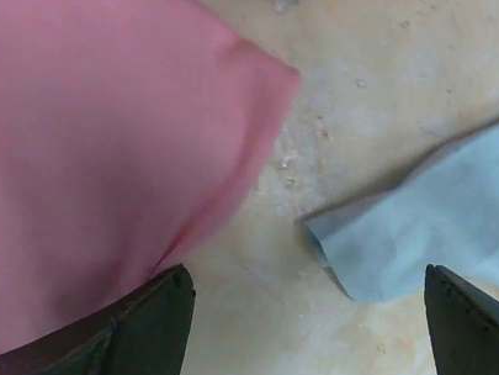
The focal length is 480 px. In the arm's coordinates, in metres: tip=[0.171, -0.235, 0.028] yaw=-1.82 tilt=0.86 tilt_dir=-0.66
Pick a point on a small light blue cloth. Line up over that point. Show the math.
Small light blue cloth: pixel (479, 212)
Going straight down, the gripper lands at: (283, 266)
Error right in the picture ~ 0.074 m
Error up in the picture ~ 0.017 m
Picture right, in the arm's axes = (cos(yaw), sin(yaw)) = (cos(-1.82), sin(-1.82)) = (-0.247, -0.969)
Picture up, in the arm's axes = (-sin(yaw), cos(yaw)) = (0.969, -0.247)
Move = error right * picture right + error up * picture up = 0.074 * (-0.247, -0.969) + 0.017 * (0.969, -0.247) = (-0.002, -0.076) m
Target = tip + move = (0.171, -0.235) + (-0.002, -0.076) = (0.169, -0.311) m
Distance to move = sqrt((-0.002)**2 + (-0.076)**2) = 0.076 m
Already lined up (within 0.02 m)? 0.076 >= 0.02, so no
